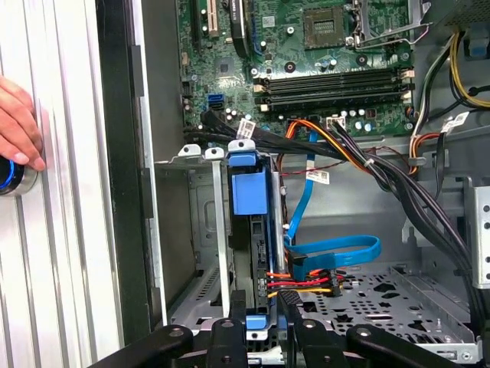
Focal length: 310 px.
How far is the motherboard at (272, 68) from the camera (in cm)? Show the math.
Physical size ≈ 24.2 cm
Endpoints: (181, 68), (412, 68)
Size in the image = 412 - 181 = 231 px
Distance = focal length · physical size / size in the image = 310 · 24.2 / 231 = 32.5 cm
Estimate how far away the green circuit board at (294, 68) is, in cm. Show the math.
Physical size ≈ 22.4 cm
Endpoints: (181, 68), (390, 68)
Size in the image = 390 - 181 = 209 px
Distance = focal length · physical size / size in the image = 310 · 22.4 / 209 = 33.2 cm
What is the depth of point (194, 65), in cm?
33.7
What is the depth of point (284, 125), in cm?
32.6
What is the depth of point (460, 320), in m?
0.21
